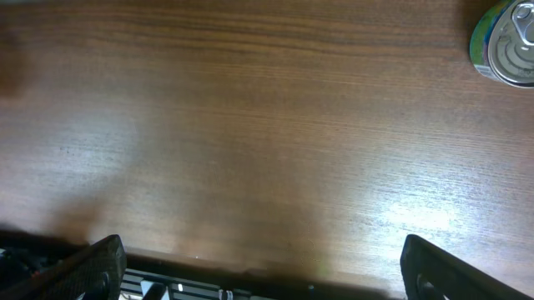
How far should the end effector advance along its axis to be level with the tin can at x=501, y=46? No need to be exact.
0.16 metres
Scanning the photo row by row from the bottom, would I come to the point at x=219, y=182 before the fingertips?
no
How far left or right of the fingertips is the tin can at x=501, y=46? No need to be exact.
right by 0.19 metres
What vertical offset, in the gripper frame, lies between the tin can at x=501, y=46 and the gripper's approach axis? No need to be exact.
up by 0.06 metres
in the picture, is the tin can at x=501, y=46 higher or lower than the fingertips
higher
